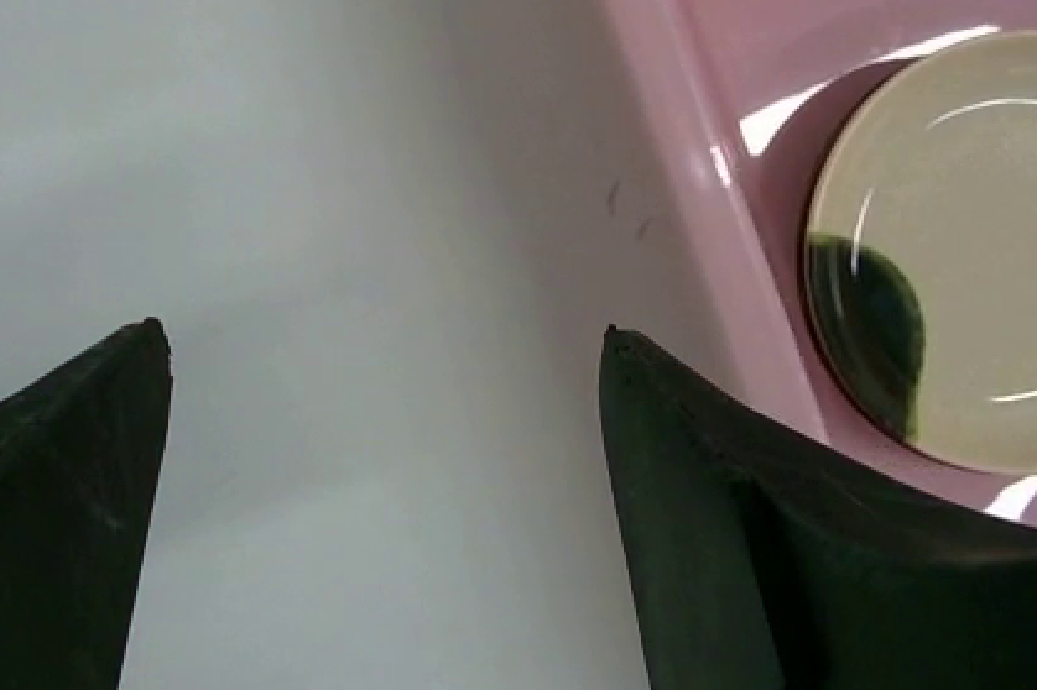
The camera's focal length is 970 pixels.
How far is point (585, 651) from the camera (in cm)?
36.8
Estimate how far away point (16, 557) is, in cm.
9.1
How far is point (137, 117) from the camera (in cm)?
36.5
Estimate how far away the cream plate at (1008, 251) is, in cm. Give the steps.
Real span ≈ 14.8 cm
Edge pixels: (1009, 33), (1009, 471)
Span in the image = 471 − 33 = 438 px
Distance = focal length × real span ÷ span in the image = 970 × 14.8 ÷ 438 = 32.8 cm
